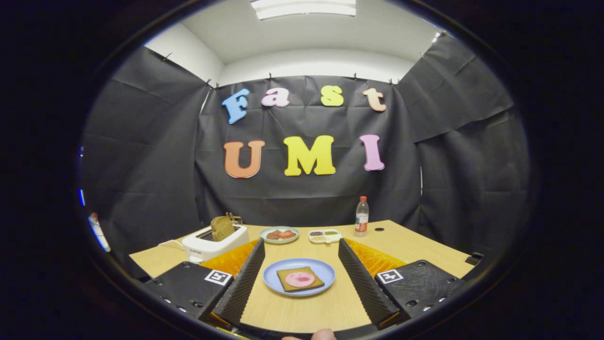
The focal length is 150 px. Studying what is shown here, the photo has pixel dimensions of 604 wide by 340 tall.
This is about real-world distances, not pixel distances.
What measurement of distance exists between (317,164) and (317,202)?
11.84 inches

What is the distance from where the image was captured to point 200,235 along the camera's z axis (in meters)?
0.302

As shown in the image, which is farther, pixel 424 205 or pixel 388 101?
pixel 388 101

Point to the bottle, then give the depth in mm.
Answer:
[362,216], 663 mm

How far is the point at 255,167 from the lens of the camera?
103.5cm

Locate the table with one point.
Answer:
[415,248]

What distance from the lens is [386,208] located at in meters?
1.017

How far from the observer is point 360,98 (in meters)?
1.071

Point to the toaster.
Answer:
(213, 245)

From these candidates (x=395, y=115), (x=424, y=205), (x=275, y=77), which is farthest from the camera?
(x=275, y=77)

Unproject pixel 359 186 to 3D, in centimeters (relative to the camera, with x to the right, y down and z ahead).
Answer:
(37.3, 10.3, 102.5)

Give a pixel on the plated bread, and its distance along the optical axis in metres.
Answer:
(300, 279), 0.311 metres

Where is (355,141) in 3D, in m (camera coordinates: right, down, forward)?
(0.361, -0.265, 1.055)

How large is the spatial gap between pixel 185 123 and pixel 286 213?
1.098 metres

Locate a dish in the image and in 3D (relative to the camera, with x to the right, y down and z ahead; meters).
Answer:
(279, 234), at (-0.136, 0.352, 0.696)

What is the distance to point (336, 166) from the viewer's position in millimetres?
1049

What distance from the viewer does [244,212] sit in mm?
990

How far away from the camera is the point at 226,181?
1.000 metres

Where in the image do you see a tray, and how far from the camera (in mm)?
(324, 236), 689 mm

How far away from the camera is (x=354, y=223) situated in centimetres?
101.1

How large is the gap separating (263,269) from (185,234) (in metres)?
0.809

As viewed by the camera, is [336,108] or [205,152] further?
[336,108]

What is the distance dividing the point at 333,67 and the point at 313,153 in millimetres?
1065
